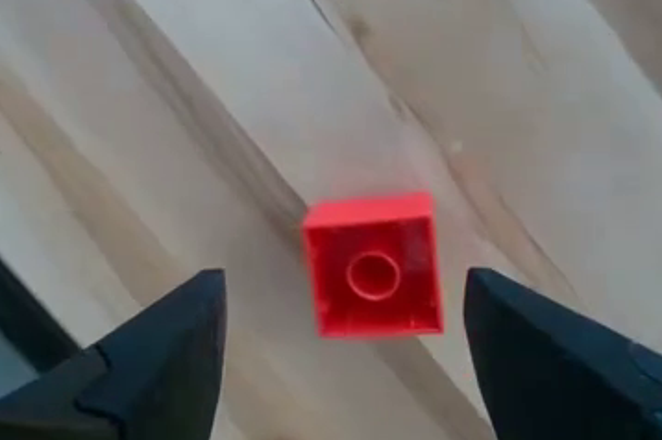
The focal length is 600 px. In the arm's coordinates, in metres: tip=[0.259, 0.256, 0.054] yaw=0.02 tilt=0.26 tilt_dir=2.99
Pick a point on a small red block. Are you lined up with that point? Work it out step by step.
Small red block: at (368, 235)
Where the gripper would land: (382, 219)
Offset right in the picture ≈ -0.003 m
Offset up in the picture ≈ -0.004 m
Picture right, in the arm's axes = (cos(yaw), sin(yaw)) = (cos(0.02), sin(0.02)) = (1.000, 0.020)
Picture up, in the arm's axes = (-sin(yaw), cos(yaw)) = (-0.020, 1.000)
Move = offset right × picture right + offset up × picture up = -0.003 × (1.000, 0.020) + (-0.004) × (-0.020, 1.000) = (-0.003, -0.004) m
New position = tip + move = (0.259, 0.256) + (-0.003, -0.004) = (0.256, 0.252) m
Distance to move = √((-0.003)² + (-0.004)²) = 0.005 m
Lined up (within 0.02 m)? 0.005 < 0.02, so yes
